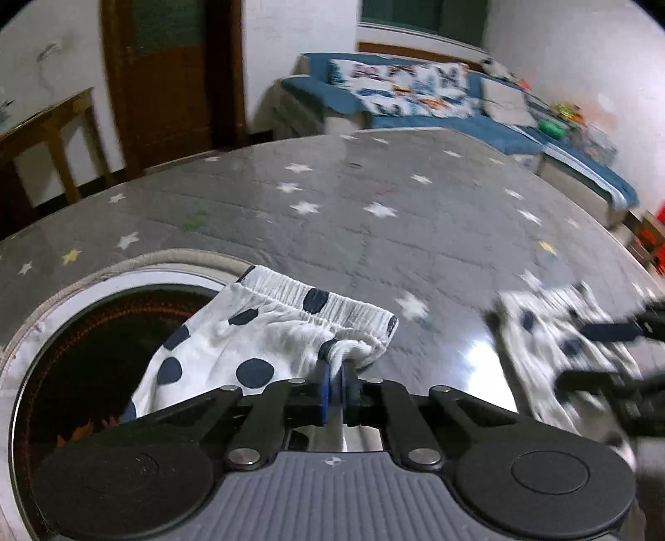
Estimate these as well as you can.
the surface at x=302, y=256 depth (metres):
0.241
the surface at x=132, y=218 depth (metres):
0.275
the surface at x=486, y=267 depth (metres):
0.244
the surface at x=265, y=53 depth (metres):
1.480
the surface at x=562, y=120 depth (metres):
1.869
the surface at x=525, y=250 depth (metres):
0.266
